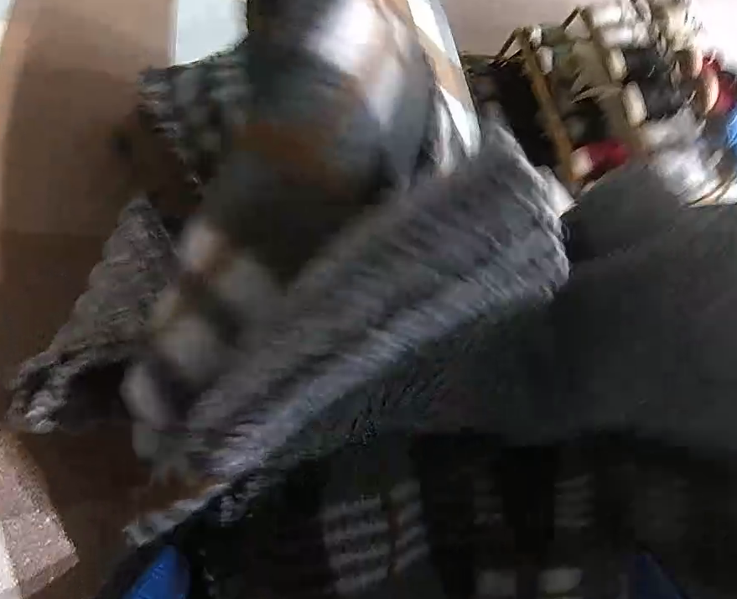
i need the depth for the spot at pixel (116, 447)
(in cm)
It's roughly 11.4cm from the lens.
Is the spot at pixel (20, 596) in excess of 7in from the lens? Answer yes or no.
No
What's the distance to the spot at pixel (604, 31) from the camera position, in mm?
Roughly 1199mm.
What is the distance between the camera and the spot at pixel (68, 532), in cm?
9.6cm or so.
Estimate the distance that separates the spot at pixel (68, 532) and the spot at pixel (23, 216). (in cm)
7.6cm
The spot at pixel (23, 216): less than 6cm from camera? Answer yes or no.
No
